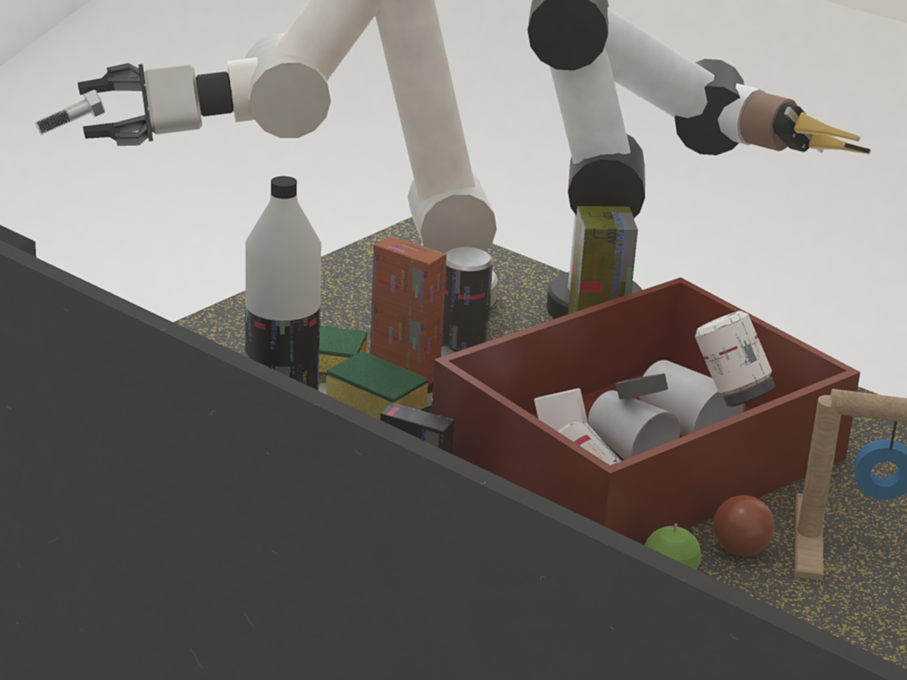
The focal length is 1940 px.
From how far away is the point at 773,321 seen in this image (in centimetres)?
470.9

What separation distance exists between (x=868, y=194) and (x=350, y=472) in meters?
3.965

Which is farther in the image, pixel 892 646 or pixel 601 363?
pixel 601 363

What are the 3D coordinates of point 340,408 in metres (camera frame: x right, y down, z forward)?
(-0.099, 0.060, 1.705)

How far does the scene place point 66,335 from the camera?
6.289 feet

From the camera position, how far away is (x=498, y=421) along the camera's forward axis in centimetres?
218.1

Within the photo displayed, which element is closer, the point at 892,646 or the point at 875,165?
the point at 892,646

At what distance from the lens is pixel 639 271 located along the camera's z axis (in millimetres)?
4918

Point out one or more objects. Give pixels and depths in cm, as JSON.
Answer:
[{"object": "block", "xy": [561, 409], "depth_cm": 228.3}]

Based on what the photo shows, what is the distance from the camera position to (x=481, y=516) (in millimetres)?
1619

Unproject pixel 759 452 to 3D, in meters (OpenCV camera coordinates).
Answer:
(0.349, 0.128, 2.208)

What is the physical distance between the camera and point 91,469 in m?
1.969

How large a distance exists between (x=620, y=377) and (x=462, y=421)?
306mm

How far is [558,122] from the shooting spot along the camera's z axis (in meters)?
5.800

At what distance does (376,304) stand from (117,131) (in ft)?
1.282

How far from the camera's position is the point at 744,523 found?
2.100 meters

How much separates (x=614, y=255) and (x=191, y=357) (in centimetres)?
80.3

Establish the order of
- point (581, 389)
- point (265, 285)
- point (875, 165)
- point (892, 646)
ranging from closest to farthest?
point (892, 646), point (265, 285), point (581, 389), point (875, 165)
